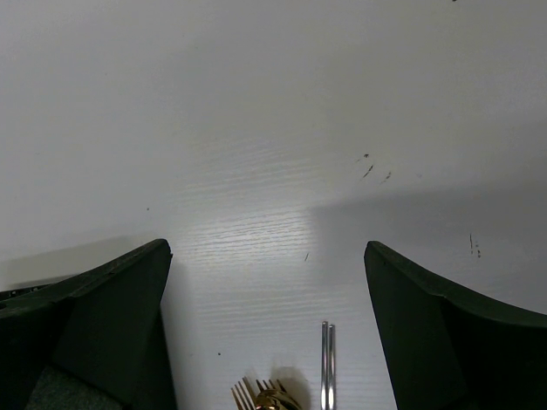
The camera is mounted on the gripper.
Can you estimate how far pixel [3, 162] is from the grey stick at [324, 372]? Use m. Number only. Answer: 0.404
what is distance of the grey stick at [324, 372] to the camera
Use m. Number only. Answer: 0.264
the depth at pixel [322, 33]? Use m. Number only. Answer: 0.265
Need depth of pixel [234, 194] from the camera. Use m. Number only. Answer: 0.290
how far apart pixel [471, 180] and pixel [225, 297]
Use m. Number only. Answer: 0.210
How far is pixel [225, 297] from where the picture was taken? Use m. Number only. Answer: 0.293
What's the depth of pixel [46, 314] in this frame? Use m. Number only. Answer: 0.073
